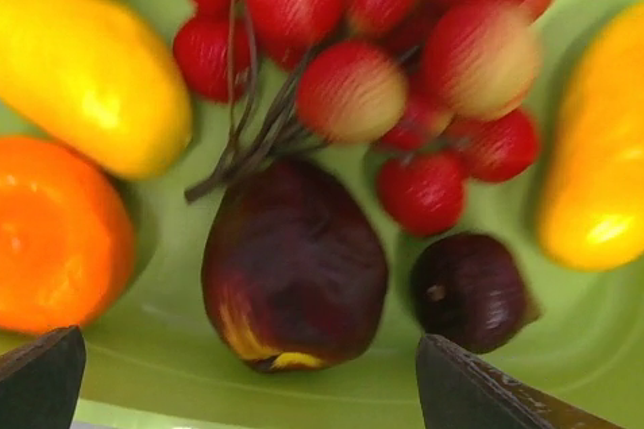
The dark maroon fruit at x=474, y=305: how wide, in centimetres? 4.6cm
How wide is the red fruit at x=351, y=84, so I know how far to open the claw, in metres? 0.036m
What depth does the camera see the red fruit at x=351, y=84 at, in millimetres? 199mm
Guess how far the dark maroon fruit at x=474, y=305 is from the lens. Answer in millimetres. 232mm
